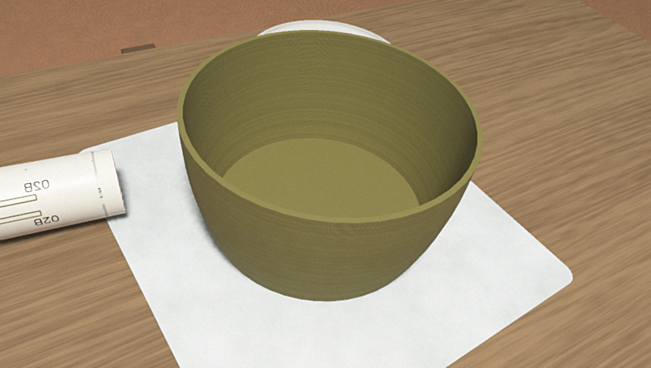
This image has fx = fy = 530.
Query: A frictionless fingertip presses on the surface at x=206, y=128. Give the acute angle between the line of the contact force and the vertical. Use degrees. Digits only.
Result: 82
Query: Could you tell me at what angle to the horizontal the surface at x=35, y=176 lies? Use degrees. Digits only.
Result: 14
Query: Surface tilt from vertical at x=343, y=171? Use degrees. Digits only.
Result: 90
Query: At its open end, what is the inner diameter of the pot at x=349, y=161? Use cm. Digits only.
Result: 24.5
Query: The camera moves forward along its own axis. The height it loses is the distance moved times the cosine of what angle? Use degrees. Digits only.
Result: 45
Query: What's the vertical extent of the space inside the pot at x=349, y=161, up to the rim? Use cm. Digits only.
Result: 12.3
